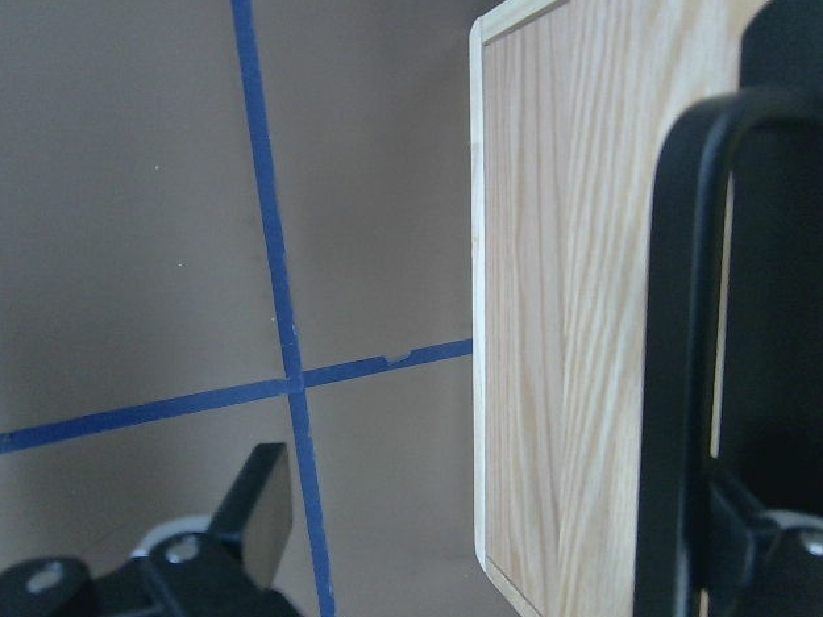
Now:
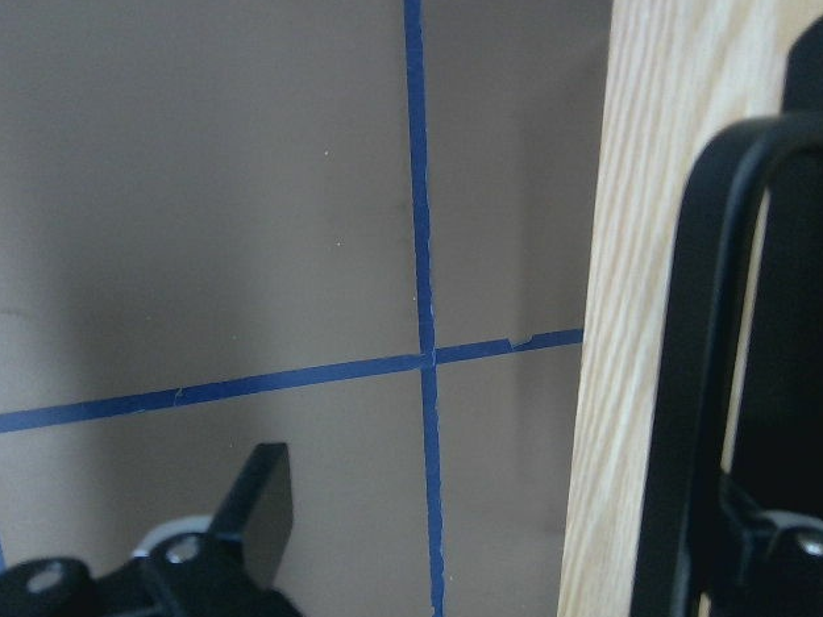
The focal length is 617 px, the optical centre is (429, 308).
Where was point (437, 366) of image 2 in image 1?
[307, 389]
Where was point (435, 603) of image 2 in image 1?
out of view
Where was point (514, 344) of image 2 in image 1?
[391, 361]
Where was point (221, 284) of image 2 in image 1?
[48, 316]
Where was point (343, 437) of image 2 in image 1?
[205, 474]
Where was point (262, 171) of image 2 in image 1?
[85, 191]
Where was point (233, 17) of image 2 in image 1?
[38, 28]
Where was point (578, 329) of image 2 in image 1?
[461, 341]
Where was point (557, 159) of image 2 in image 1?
[419, 164]
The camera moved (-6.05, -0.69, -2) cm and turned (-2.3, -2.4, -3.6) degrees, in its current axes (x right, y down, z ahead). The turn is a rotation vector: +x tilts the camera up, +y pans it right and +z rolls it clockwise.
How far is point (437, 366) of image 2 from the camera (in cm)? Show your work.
In image 1: (307, 389)
Lens distortion: small
Corrected for the turn = (307, 389) rotated by (2.3, 2.4, 3.6) degrees = (330, 357)
Shift in x = 330 − 437 = -107 px
Pixels from centre = 330 − 429 = -99 px
Depth = (focal length × move right − pixels from centre × move ahead) ÷ shift = (617 × (-6.05) − (-99) × (-2)) ÷ (-107) = (-3732.85 − 198) ÷ (-107) = -3930.85 ÷ (-107) = 36.7 cm
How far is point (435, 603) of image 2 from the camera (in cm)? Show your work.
In image 1: out of view, so can't triangulate
Estimated depth ≈ 40.1 cm
